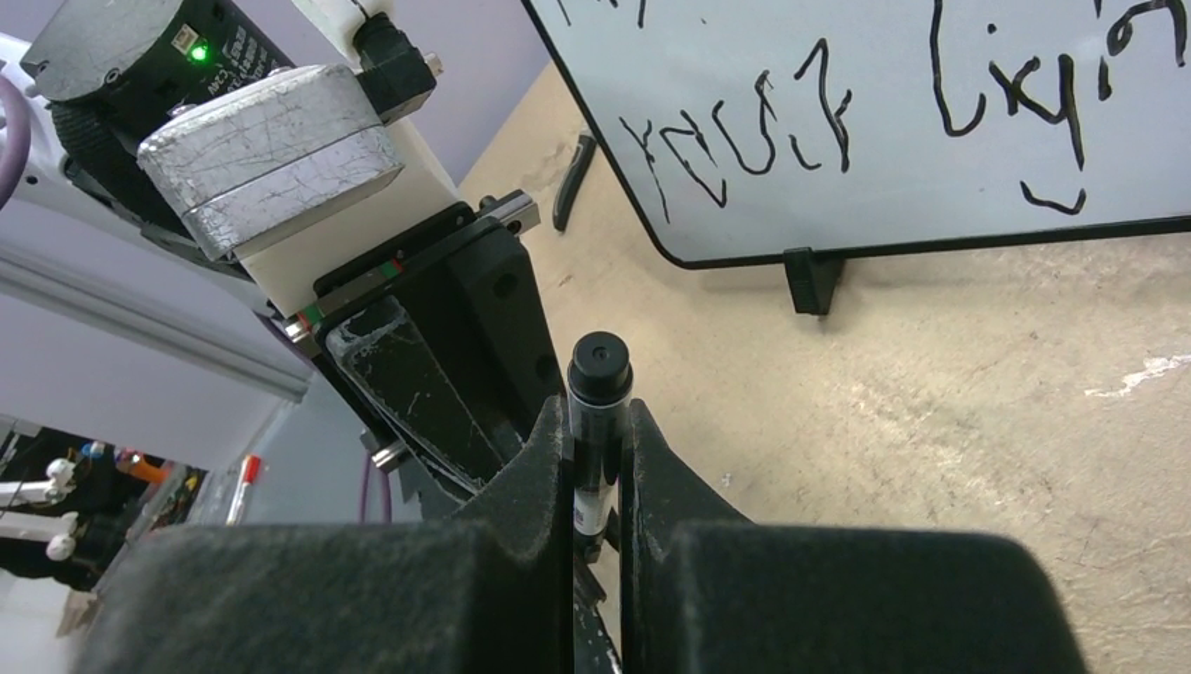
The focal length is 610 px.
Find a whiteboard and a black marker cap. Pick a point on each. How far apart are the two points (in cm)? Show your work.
Whiteboard: pixel (861, 125), depth: about 22.4 cm
Black marker cap: pixel (601, 371), depth: about 10.4 cm
Offset across the image: about 12.8 cm
Depth offset = 22.4 - 10.4 = 12.0 cm
Straight-line distance = sqrt(offset across the image^2 + depth offset^2) = sqrt(12.8^2 + 12.0^2) = 17.5 cm
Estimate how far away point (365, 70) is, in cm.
12.6
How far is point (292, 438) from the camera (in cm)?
77.1
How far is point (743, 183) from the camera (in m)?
0.276
